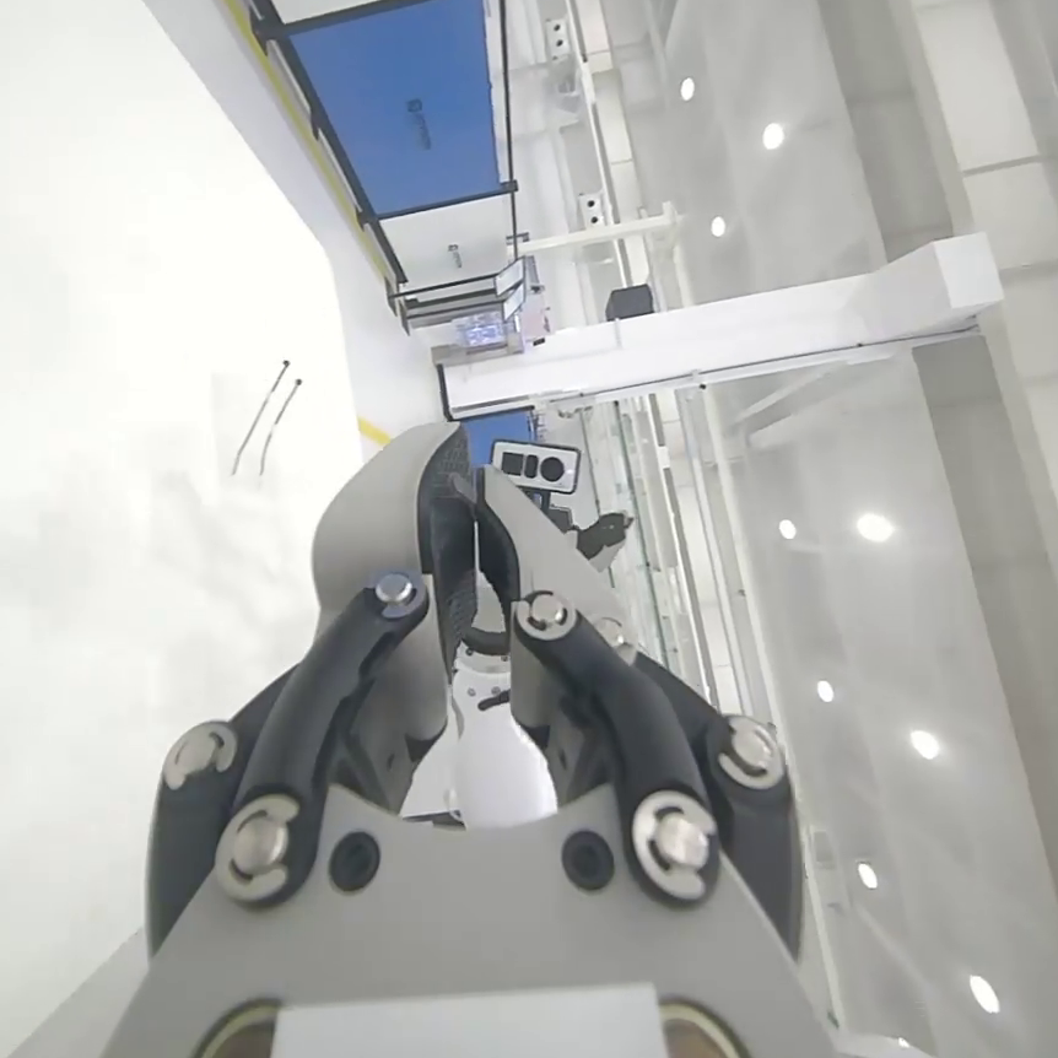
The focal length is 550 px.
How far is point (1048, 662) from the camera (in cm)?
249.1
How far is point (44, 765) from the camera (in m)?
0.228
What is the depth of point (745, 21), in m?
3.783
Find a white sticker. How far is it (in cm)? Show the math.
Location: (555, 1031)
Edge pixels: (276, 1031), (660, 1031)
Size in pixels = 660 − 276 = 384 px
Physical size ≈ 3.5 cm
Depth = focal length × physical size ÷ size in pixels = 550 × 3.5 ÷ 384 = 5.0 cm
